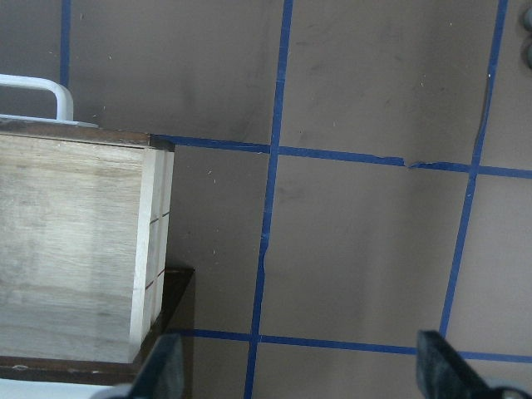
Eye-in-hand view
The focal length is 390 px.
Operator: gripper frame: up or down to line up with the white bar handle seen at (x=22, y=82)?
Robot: Up.
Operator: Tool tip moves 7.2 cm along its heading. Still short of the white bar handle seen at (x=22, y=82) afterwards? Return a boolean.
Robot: True
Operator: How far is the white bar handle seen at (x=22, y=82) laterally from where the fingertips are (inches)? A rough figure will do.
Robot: 8 in left.
